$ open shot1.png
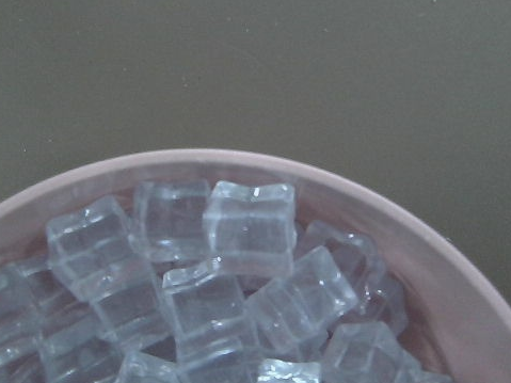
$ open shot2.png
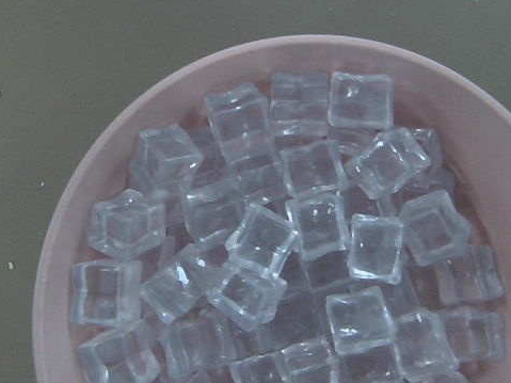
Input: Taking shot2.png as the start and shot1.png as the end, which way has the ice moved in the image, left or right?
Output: right
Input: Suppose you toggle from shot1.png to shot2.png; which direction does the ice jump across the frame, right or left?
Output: left
